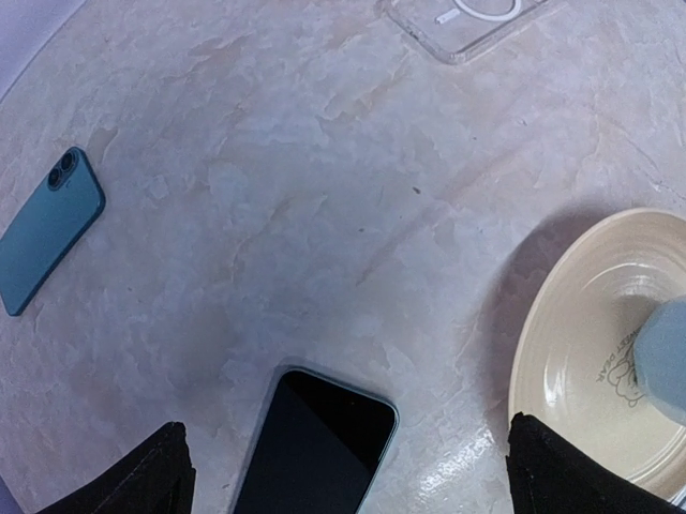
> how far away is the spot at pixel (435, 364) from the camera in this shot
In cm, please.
20.3
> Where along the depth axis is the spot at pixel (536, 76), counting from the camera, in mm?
214
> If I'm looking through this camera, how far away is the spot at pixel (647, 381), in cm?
16.2
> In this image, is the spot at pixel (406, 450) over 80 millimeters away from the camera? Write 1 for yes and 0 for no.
1
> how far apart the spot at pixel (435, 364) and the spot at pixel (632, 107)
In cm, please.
23.3
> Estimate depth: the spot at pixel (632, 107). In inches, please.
8.1
